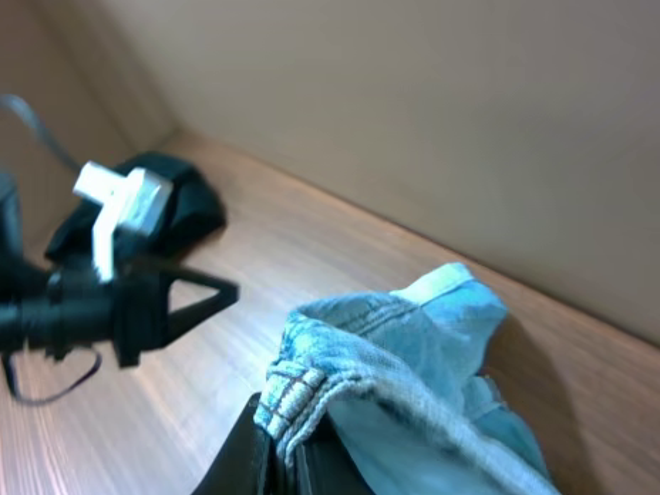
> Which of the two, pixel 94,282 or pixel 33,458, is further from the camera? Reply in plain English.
Looks like pixel 33,458.
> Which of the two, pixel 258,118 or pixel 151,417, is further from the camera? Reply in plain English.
Looks like pixel 258,118.
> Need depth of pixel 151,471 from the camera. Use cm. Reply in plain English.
Looks like 50 cm.
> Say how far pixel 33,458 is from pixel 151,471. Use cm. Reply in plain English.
Looks like 19 cm.
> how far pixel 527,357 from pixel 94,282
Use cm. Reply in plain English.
Around 39 cm, point to point.
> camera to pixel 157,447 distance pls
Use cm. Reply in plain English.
Looks like 51 cm.
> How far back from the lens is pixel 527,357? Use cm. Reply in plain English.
I'd estimate 46 cm.
